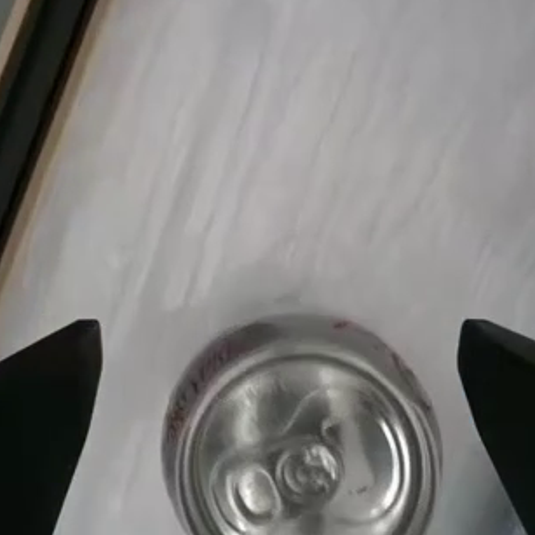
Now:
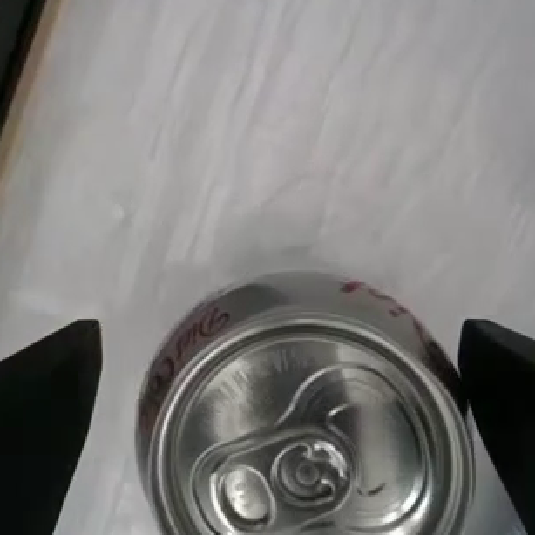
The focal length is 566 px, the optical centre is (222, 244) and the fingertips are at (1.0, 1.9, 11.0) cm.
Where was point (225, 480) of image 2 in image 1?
[239, 480]
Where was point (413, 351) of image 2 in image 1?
[392, 377]
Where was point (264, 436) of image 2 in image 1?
[270, 444]
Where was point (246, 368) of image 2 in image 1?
[257, 388]
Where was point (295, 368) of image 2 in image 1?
[296, 388]
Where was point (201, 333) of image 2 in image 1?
[220, 360]
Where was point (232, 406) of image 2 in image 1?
[245, 419]
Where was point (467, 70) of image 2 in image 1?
[440, 137]
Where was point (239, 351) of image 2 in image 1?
[252, 373]
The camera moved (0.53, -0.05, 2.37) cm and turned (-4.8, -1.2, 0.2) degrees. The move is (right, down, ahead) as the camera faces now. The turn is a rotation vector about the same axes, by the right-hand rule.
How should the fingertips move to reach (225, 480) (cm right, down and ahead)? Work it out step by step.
Same point in image 1: (239, 480)
Lens distortion: small
Without the rotation = (239, 480) rotated by (4.8, 1.2, -0.2) degrees = (251, 426)
Parallax in y = 426 - 480 = -54 px
Pixels from centre = 426 - 244 = 182 px
Depth = (focal length * move down - pixels from centre * move ahead) / parallax = (566 * (-0.05) - 182 * 2.37) / (-54) = (-28.3 - 431.34) / (-54) = -459.64 / (-54) = 8.5 cm
Right of the camera = (x - centre x) * depth / focal length = (225 - 222) * 8.5 / 566 = 0.0 cm
Down from the camera = (y - centre y) * depth / focal length = (480 - 244) * 8.5 / 566 = 3.5 cm
From the fingertips = (right, down, depth) - fingertips = (0.0, 3.5, 8.5) - (1.0, 1.9, 11.0) = (-1.0, 1.6, -2.5) cm
Is that point where the fingertips would close? maybe
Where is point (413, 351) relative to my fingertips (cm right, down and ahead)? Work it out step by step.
Same point in image 1: (392, 377)
Lens distortion: small
Without the rotation = (392, 377) rotated by (4.8, 1.2, -0.2) degrees = (403, 328)
Parallax in y = 328 - 351 = -23 px
Pixels from centre = 328 - 244 = 84 px
Depth = (focal length * move down - pixels from centre * move ahead) / parallax = (566 * (-0.05) - 84 * 2.37) / (-23) = (-28.3 - 199.08) / (-23) = -227.38 / (-23) = 9.9 cm
Right of the camera = (x - centre x) * depth / focal length = (413 - 222) * 9.9 / 566 = 3.3 cm
Down from the camera = (y - centre y) * depth / focal length = (351 - 244) * 9.9 / 566 = 1.9 cm
From the fingertips = (right, down, depth) - fingertips = (3.3, 1.9, 9.9) - (1.0, 1.9, 11.0) = (2.3, 0.0, -1.1) cm
Is that point where the fingertips would close? maybe
